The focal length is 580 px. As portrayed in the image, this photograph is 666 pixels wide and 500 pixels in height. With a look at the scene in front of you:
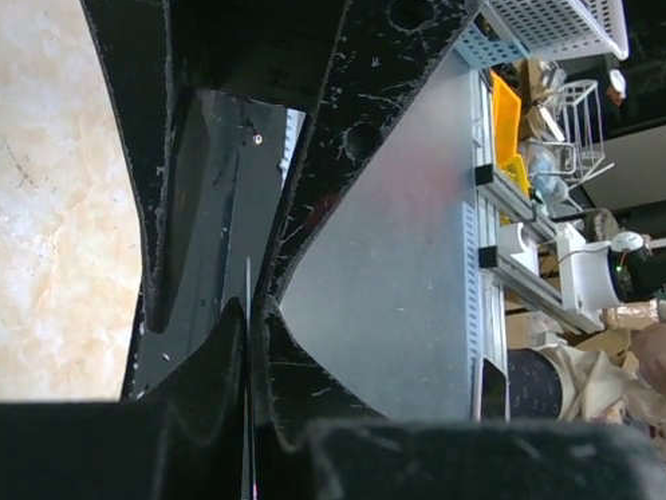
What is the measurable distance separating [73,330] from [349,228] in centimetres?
31.3

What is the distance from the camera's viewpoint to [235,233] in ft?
1.445

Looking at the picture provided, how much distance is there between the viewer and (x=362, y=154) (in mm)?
130

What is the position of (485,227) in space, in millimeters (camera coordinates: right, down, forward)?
(216, -34, 873)

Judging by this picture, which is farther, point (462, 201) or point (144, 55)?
point (462, 201)

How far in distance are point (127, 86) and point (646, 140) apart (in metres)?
5.036

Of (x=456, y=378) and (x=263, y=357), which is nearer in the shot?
(x=263, y=357)

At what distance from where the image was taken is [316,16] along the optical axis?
5.13 inches

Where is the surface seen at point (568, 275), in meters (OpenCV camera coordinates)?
(0.393, 0.042, 1.043)

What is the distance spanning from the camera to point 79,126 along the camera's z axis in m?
0.348

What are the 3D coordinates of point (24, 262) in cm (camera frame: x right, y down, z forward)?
(-17.2, 0.7, 30.4)

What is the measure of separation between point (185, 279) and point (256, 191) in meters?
0.109

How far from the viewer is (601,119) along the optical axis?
4.205 meters

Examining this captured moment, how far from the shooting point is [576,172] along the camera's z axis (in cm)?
386.8

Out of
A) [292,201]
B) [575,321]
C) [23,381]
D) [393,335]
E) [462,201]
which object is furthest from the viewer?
[575,321]

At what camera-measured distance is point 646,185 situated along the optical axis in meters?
4.810

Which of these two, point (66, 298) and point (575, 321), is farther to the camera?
point (575, 321)

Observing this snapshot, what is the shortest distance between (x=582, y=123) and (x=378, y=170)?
3.802 meters

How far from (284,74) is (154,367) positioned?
0.260 meters

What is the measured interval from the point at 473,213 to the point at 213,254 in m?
0.514

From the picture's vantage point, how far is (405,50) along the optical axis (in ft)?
0.352

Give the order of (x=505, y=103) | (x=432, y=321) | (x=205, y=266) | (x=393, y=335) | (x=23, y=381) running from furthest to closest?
(x=505, y=103)
(x=432, y=321)
(x=393, y=335)
(x=205, y=266)
(x=23, y=381)

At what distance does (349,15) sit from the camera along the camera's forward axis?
0.336 feet
